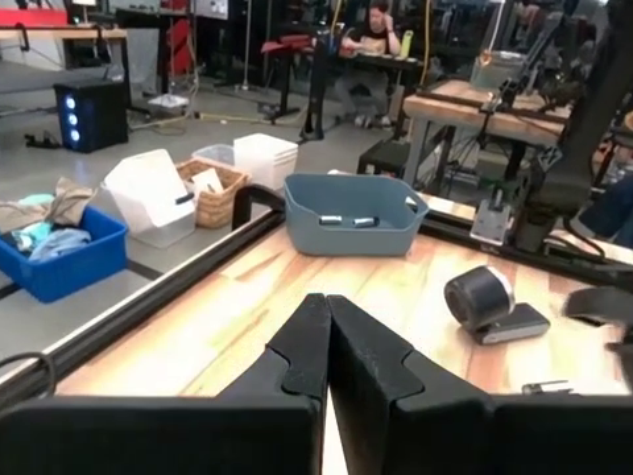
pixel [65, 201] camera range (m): 2.00
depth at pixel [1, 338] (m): 1.49
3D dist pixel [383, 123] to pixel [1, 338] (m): 3.64
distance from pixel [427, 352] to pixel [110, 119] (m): 3.41
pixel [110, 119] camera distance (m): 3.22
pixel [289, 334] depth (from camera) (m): 0.08
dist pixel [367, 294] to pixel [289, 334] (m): 0.49
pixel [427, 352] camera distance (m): 0.48
